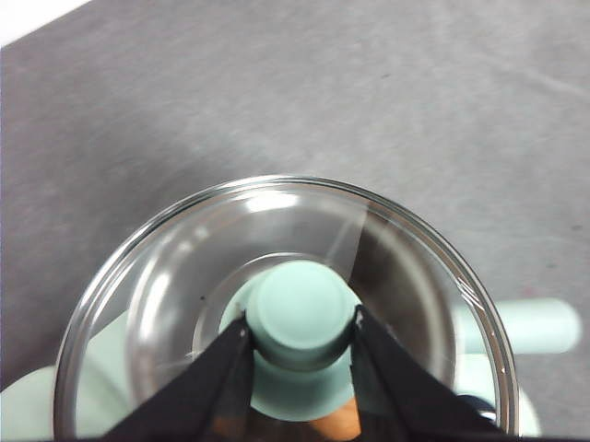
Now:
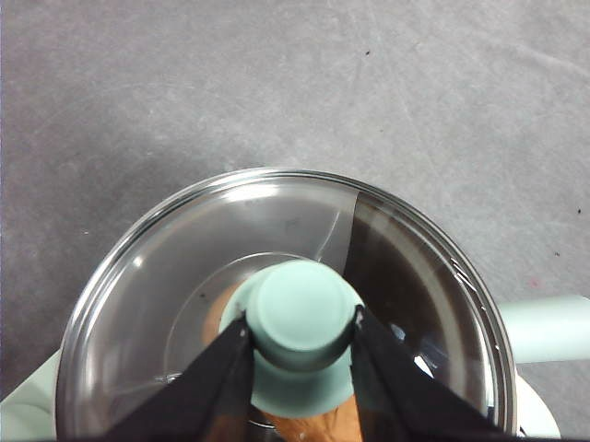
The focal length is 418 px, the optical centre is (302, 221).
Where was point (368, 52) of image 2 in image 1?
[387, 75]
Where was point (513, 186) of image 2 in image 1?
[514, 202]
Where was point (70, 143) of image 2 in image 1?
[121, 150]
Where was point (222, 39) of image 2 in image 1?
[255, 61]
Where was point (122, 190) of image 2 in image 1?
[163, 192]
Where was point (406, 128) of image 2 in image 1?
[417, 146]
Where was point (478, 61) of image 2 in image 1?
[490, 85]
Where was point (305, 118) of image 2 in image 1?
[325, 134]
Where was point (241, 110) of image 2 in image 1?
[269, 126]
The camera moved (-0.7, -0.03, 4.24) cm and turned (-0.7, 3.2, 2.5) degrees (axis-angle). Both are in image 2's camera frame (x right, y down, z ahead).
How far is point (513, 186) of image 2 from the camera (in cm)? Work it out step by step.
Same point in image 1: (514, 202)
Lens distortion: small
Corrected for the turn = (514, 202) rotated by (0.7, -3.2, -2.5) degrees = (484, 189)
Shift in x = 484 − 513 = -29 px
Pixels from centre = 484 − 302 = 182 px
Depth = (focal length × move right − pixels from centre × move ahead) / shift = (418 × (-0.7) − 182 × 4.24) / (-29) = (-292.6 − 771.68) / (-29) = -1064.28 / (-29) = 36.7 cm
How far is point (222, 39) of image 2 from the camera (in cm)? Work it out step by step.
Same point in image 1: (255, 61)
Lens distortion: small
Corrected for the turn = (255, 61) rotated by (0.7, -3.2, -2.5) degrees = (224, 56)
Shift in y = 56 − 39 = 17 px
Pixels from centre = 56 − 221 = -165 px
Depth = (focal length × move down − pixels from centre × move ahead) / shift = (418 × (-0.03) − (-165) × 4.24) / 17 = (-12.54 − (-699.6)) / 17 = 687.06 / 17 = 40.4 cm
